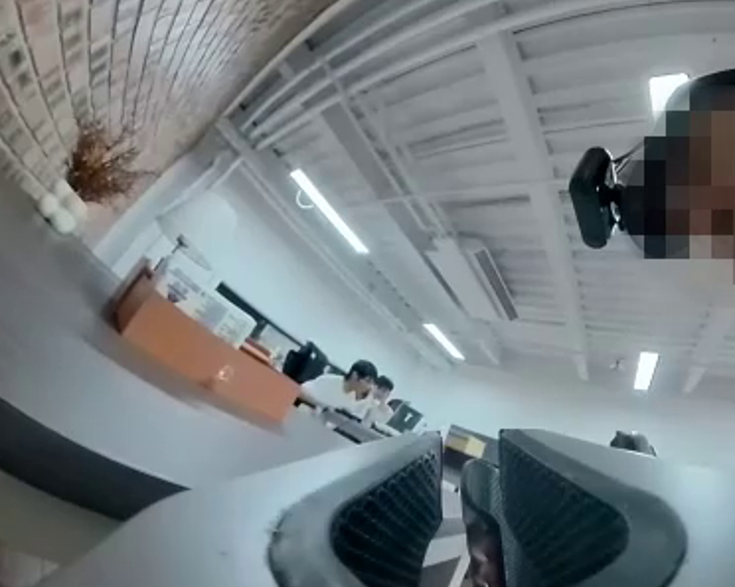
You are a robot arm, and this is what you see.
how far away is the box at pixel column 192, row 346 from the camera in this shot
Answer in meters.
0.37 metres
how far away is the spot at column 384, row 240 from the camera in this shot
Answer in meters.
3.66 metres
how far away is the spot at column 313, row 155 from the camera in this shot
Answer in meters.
3.18 metres
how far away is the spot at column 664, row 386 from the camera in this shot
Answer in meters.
2.87 metres
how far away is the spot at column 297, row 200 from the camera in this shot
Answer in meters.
3.54 metres
